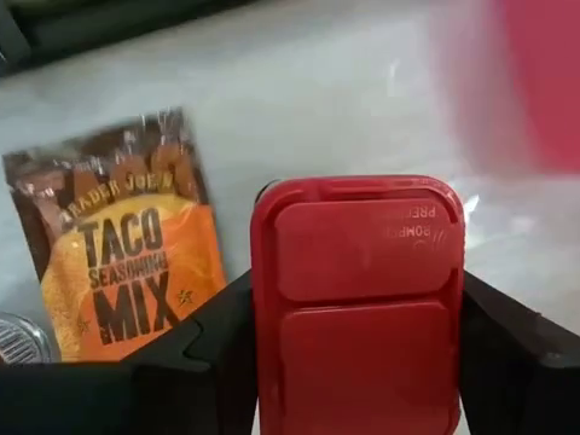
**Quick one: depth of the lid at (265, 301)? Reply in plain English.**
Approximately 8.0 cm.

**Quick one: depth of the spot at (560, 351)? Reply in plain English.**
Approximately 5.9 cm.

**Quick one: depth of the orange-brown taco packet at (125, 242)? Reply in plain English.**
Approximately 17.4 cm.

**Quick one: depth of the spot at (434, 357)? Reply in plain English.**
Approximately 8.1 cm.

**Quick one: depth of the spot at (307, 394)? Reply in plain English.**
Approximately 8.2 cm.

**Quick one: depth of the spot at (44, 128)? Reply in plain English.**
Approximately 18.1 cm.

